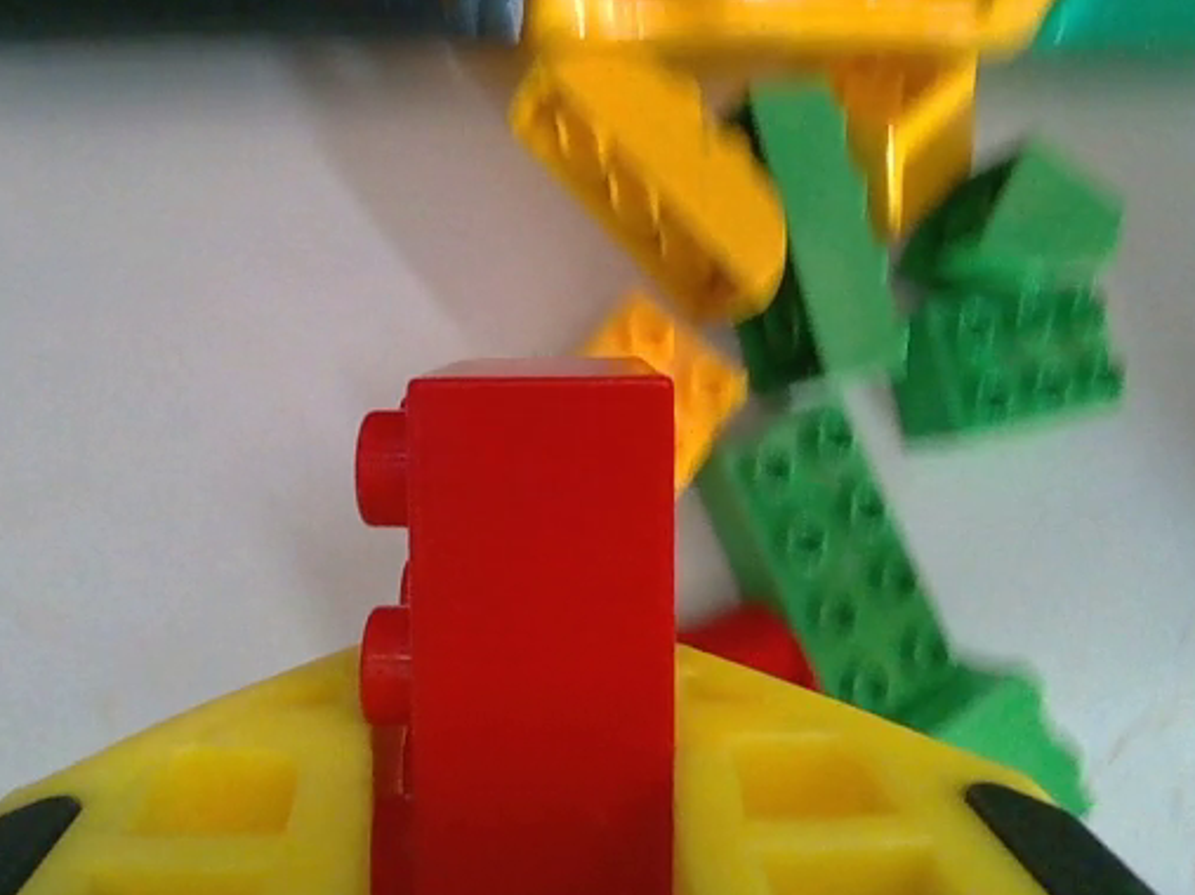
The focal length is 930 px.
Ranking the objects by how close they appear to the image's bottom edge, closest first, does the green brick at x=804, y=528 rank above the small green lego at x=1031, y=222? yes
If a cursor that belongs on the green brick at x=804, y=528 sat on the small green lego at x=1031, y=222 instead, which way would it be off, left or right? right
If the arm is centered on the small green lego at x=1031, y=222 and needs to be centered on the green brick at x=804, y=528, does it move left or right in the camera view? left
If this image were a map with north pointing down, which of the green brick at x=804, y=528 or the small green lego at x=1031, y=222 would lie further north? the green brick
